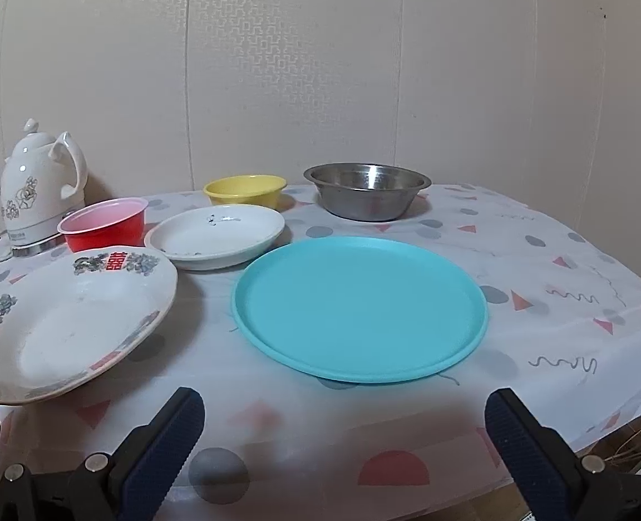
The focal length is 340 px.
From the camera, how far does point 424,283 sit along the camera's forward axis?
29.5cm

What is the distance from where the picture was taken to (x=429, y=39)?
0.56 metres

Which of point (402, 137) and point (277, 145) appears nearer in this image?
point (277, 145)

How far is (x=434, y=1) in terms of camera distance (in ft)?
1.70

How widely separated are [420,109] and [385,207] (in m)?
0.34

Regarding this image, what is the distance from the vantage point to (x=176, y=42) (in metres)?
0.46

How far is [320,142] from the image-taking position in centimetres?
61.1

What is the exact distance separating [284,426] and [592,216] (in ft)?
3.86

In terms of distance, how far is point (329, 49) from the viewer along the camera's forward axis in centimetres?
53.3

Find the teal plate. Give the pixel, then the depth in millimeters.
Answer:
[360,309], 260 millimeters

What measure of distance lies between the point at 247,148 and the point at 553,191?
838 mm

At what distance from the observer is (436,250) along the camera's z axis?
0.36 meters

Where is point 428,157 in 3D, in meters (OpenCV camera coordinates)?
(0.225, -0.223, 0.678)

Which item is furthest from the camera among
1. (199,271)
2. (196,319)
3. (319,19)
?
(319,19)

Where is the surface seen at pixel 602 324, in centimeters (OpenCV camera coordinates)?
(26.0, 5.4, 23.2)

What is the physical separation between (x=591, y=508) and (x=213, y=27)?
26.15 inches

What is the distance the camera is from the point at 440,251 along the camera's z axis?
35.6 cm

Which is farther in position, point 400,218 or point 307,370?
point 400,218
